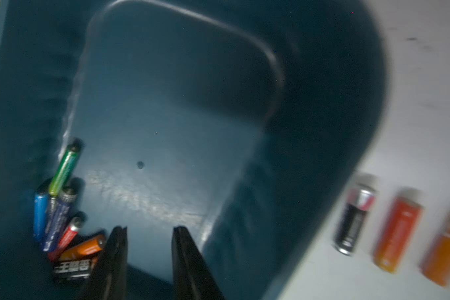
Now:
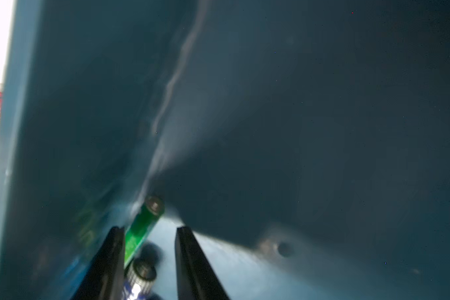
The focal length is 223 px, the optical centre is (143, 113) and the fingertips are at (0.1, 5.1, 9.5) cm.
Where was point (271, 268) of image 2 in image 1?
[135, 177]
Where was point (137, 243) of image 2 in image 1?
[65, 175]
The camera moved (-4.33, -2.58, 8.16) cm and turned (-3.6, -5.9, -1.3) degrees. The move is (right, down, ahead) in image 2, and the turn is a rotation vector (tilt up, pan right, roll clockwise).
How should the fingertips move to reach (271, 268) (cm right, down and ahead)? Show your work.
In image 1: (135, 177)
Lens distortion: small
Corrected for the turn = (135, 177) rotated by (3.6, 5.9, 1.3) degrees = (157, 162)
Parallax in x = 157 - 271 = -114 px
Pixels from centre = 157 - 143 = 14 px
Depth = (focal length * move right - pixels from centre * move ahead) / parallax = (223 * (-4.33) - 14 * 8.16) / (-114) = (-965.59 - 114.24) / (-114) = -1079.83 / (-114) = 9.5 cm
Right of the camera: about 5.5 cm
Down from the camera: about 6.2 cm
Offset = (right, down, depth) - fingertips = (5.5, 6.2, 9.5) - (0.1, 5.1, 9.5) = (5.4, 1.1, 0.0) cm
Between the fingers? no
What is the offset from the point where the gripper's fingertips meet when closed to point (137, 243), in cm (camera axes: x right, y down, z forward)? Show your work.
In image 1: (65, 175)
Lens distortion: small
Corrected for the turn = (65, 175) rotated by (3.6, 5.9, 1.3) degrees = (90, 157)
Parallax in y = 157 - 243 = -86 px
Pixels from centre = 157 - 113 = 44 px
Depth = (focal length * move down - pixels from centre * move ahead) / parallax = (223 * (-2.58) - 44 * 8.16) / (-86) = (-575.34 - 359.04) / (-86) = -934.38 / (-86) = 10.9 cm
Right of the camera: about -0.3 cm
Down from the camera: about 6.0 cm
Offset = (right, down, depth) - fingertips = (-0.3, 6.0, 10.9) - (0.1, 5.1, 9.5) = (-0.4, 0.9, 1.4) cm
Between the fingers? maybe
